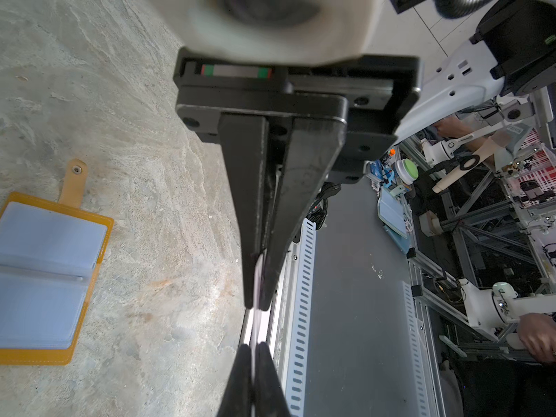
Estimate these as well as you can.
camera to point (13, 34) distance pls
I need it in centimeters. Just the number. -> 30.0
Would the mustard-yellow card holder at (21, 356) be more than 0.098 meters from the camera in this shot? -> yes
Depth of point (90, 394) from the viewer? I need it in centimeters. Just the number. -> 21.3
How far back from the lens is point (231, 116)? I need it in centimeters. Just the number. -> 9.4
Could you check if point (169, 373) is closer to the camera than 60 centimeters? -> yes
